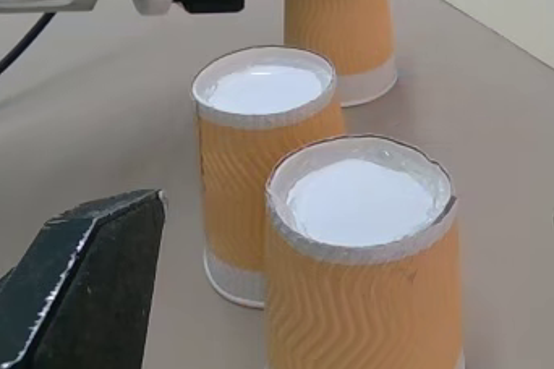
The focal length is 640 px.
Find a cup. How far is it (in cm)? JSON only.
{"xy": [363, 311], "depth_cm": 16.5}
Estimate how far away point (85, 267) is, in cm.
7.0
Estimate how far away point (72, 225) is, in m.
0.08
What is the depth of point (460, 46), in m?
0.44
